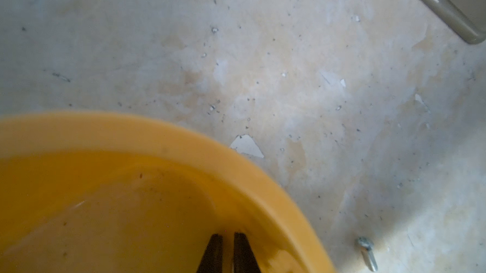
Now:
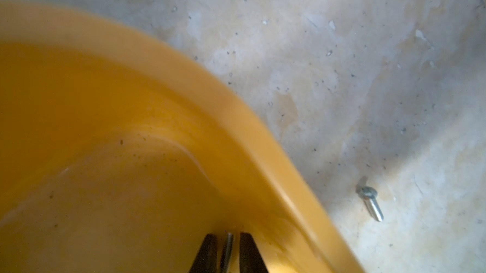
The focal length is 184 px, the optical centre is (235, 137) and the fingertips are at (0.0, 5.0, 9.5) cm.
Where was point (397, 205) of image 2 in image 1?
[390, 256]
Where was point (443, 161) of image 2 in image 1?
[433, 217]
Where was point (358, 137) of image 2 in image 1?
[358, 188]
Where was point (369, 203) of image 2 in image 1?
[365, 253]
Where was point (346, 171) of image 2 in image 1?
[345, 219]
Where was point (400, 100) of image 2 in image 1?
[398, 156]
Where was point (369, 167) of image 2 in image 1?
[367, 217]
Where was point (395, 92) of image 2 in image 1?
[395, 149]
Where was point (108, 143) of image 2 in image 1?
[127, 177]
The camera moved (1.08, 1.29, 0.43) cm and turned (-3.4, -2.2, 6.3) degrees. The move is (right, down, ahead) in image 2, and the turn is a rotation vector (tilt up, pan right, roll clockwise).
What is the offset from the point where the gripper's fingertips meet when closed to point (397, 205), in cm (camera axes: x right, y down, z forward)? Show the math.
In image 1: (390, 256)
Lens distortion: small, but non-square pixels can throw off triangulation
Estimated depth ~ 10.7 cm
Right of the camera ~ 9.5 cm
Down from the camera ~ 3.7 cm
From the fingertips = (right, down, depth) - fingertips = (9.5, 3.7, 10.7) - (0.0, 5.0, 9.5) = (9.5, -1.3, 1.2) cm
Between the fingers? no
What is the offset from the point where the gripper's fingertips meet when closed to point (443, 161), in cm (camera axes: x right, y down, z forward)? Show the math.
In image 1: (433, 217)
Lens distortion: small, but non-square pixels can throw off triangulation
Estimated depth ~ 11.2 cm
Right of the camera = (x - centre x) * depth / focal length = (443 - 235) * 11.2 / 184 = 12.7 cm
Down from the camera = (y - centre y) * depth / focal length = (161 - 137) * 11.2 / 184 = 1.5 cm
From the fingertips = (right, down, depth) - fingertips = (12.7, 1.5, 11.2) - (0.0, 5.0, 9.5) = (12.7, -3.5, 1.7) cm
Between the fingers? no
